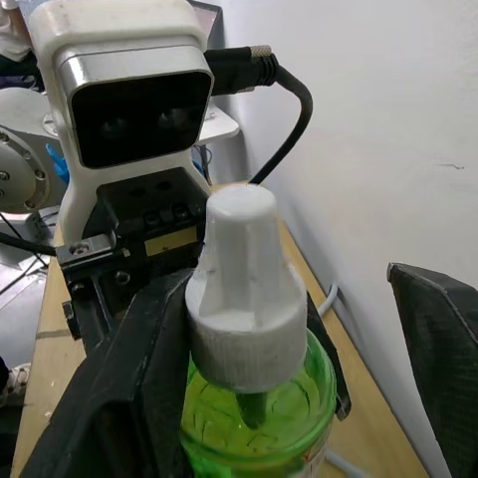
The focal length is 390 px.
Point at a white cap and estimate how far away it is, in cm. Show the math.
Position in the image: (243, 289)
Endpoints: (240, 183), (249, 393)
Size in the image = √((249 - 240)² + (393 - 183)²) = 210 px
Physical size ≈ 4.7 cm
Depth = focal length × physical size / size in the image = 390 × 4.7 / 210 = 8.7 cm
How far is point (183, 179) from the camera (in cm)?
15.6
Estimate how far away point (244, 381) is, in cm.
8.7
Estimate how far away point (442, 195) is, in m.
0.259
